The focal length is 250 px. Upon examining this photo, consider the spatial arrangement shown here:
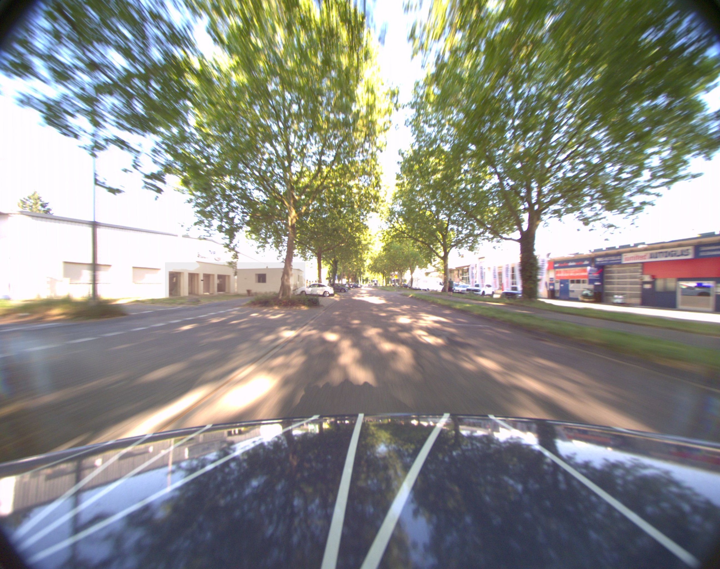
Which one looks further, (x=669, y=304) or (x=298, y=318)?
(x=669, y=304)

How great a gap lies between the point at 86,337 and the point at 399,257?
139 feet

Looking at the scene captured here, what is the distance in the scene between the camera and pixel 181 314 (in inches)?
463

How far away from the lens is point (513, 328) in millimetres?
9475

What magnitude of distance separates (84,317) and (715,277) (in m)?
35.2

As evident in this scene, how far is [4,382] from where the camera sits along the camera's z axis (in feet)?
13.1

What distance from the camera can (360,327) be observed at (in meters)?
11.0

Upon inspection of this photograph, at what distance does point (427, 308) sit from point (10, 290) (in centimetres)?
2161

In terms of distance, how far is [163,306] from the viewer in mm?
13816

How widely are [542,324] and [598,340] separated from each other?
3.47m

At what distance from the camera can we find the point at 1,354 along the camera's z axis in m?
5.24

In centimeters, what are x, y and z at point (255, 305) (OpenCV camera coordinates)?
(-604, 101, 1442)

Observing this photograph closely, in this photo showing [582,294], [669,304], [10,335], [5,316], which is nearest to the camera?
[10,335]

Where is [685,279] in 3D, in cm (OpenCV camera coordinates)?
(2465, -57, 1923)

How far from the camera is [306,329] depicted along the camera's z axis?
9.65m

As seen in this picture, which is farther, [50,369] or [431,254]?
[431,254]

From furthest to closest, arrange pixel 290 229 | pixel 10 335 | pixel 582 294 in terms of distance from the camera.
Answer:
1. pixel 582 294
2. pixel 290 229
3. pixel 10 335

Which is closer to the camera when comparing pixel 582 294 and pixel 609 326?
pixel 609 326

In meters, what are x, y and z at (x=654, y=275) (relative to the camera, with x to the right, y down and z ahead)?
(24.69, -0.96, 21.27)

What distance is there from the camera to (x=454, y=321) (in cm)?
1312

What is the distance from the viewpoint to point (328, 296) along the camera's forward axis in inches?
1051

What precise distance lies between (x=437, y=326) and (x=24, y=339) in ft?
42.3

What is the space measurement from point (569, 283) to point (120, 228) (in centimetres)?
4432
